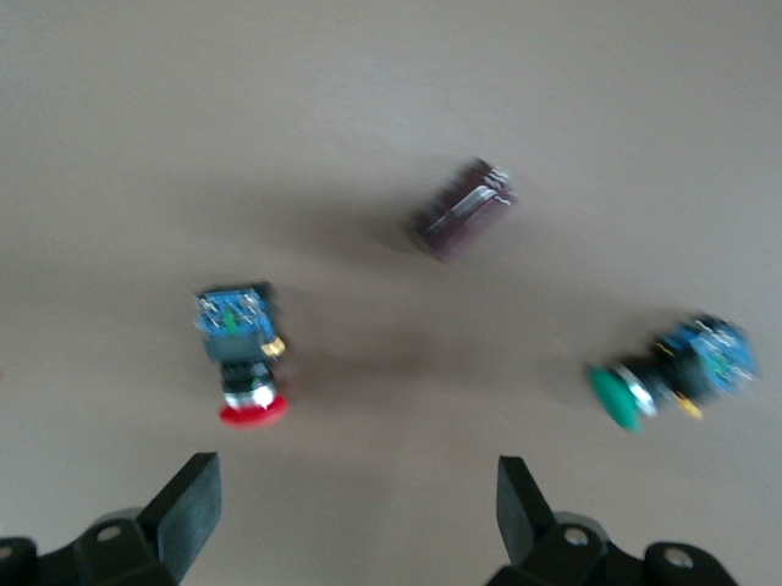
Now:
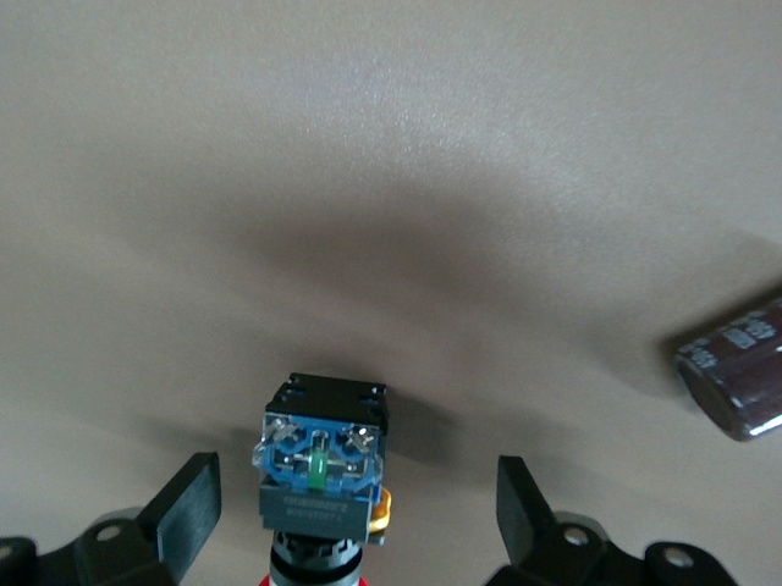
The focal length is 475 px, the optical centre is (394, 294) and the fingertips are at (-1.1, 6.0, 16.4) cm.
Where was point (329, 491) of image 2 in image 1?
[239, 334]
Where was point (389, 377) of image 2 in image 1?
[268, 277]
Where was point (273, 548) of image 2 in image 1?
[221, 379]
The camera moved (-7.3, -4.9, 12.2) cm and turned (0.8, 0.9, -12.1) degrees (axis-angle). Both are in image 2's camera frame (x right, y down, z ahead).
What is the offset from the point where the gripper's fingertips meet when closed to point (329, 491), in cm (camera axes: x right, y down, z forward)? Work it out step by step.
Same point in image 1: (239, 334)
Lens distortion: small
With the camera's turn undone = (239, 334) rotated by (-0.8, -0.9, 12.1) degrees = (225, 306)
Parallax in y = 306 - 491 = -185 px
Pixels from centre = 306 - 294 = 12 px
Depth = (focal length * move down - pixels from centre * move ahead) / parallax = (475 * (-4.9) - 12 * 12.2) / (-185) = (-2327.5 - 146.4) / (-185) = -2473.9 / (-185) = 13.4 cm
Right of the camera = (x - centre x) * depth / focal length = (329 - 394) * 13.4 / 475 = -1.8 cm
Down from the camera = (y - centre y) * depth / focal length = (491 - 294) * 13.4 / 475 = 5.6 cm
Offset = (right, down, depth) - fingertips = (-1.8, 5.6, 13.4) - (-1.1, 6.0, 16.4) = (-0.7, -0.4, -3.0) cm
Would closing now pinch that exact spot? maybe
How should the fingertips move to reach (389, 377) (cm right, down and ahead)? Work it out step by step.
Same point in image 1: (268, 277)
Lens distortion: small
With the camera's turn undone = (268, 277) rotated by (-0.8, -0.9, 12.1) degrees = (266, 257)
Parallax in x = 266 - 389 = -123 px
Pixels from centre = 266 - 394 = -128 px
Depth = (focal length * move right - pixels from centre * move ahead) / parallax = (475 * (-7.3) - (-128) * 12.2) / (-123) = (-3467.5 - (-1561.6)) / (-123) = -1905.9 / (-123) = 15.5 cm
Right of the camera = (x - centre x) * depth / focal length = (389 - 394) * 15.5 / 475 = -0.2 cm
Down from the camera = (y - centre y) * depth / focal length = (377 - 294) * 15.5 / 475 = 2.7 cm
Offset = (right, down, depth) - fingertips = (-0.2, 2.7, 15.5) - (-1.1, 6.0, 16.4) = (0.9, -3.3, -0.9) cm
Would closing now pinch that exact spot? no
